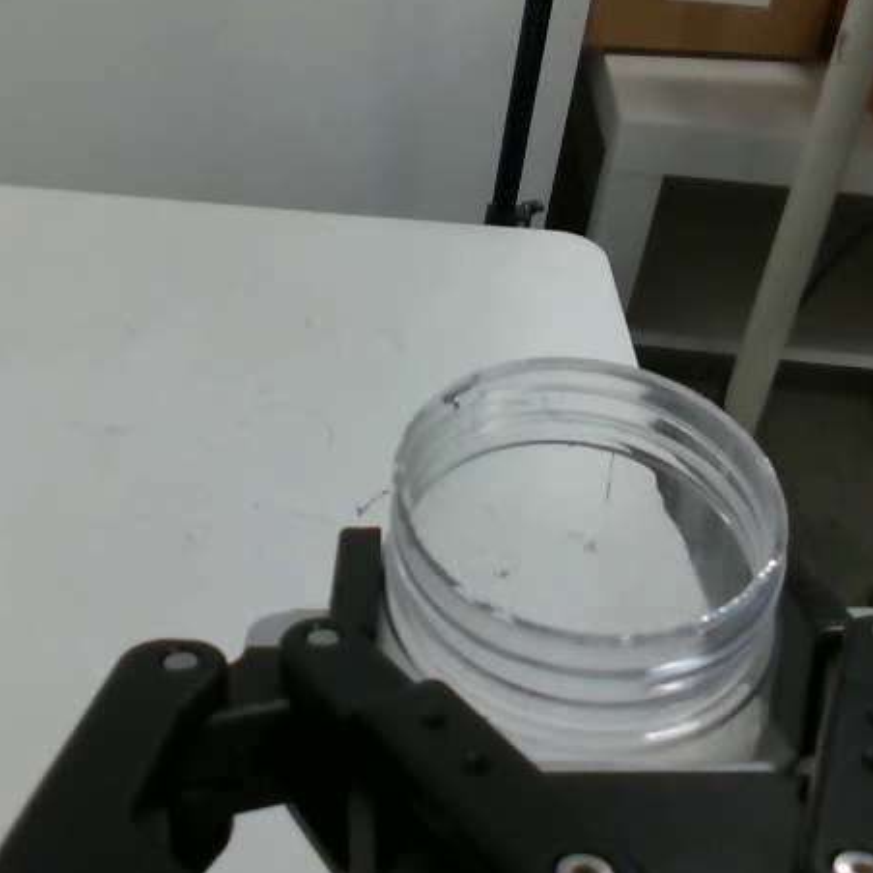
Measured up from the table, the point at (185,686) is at 24.5 centimeters.
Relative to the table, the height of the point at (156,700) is 24.6 centimeters.
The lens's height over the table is 35.5 centimeters.
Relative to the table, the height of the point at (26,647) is 0.0 centimeters.
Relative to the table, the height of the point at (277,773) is 23.0 centimeters.
